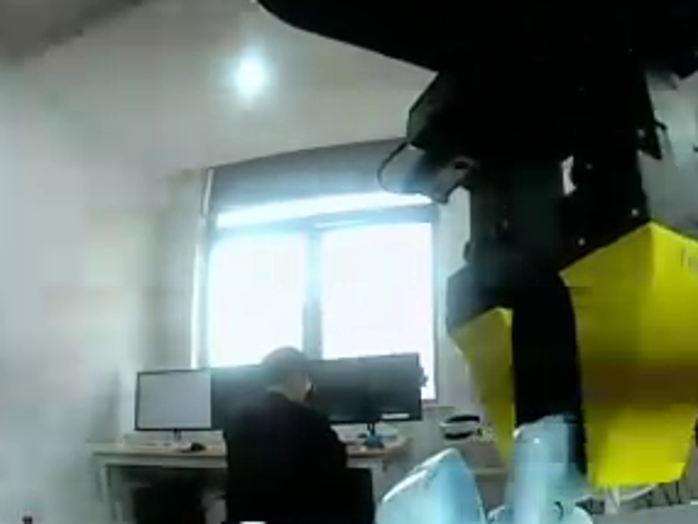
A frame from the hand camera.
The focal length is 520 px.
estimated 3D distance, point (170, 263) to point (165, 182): 0.59 m
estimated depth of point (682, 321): 0.06 m
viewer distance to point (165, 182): 3.49 m
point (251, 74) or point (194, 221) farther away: Point (194, 221)
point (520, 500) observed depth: 0.08 m
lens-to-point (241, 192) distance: 3.40 m
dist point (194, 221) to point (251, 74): 1.19 m
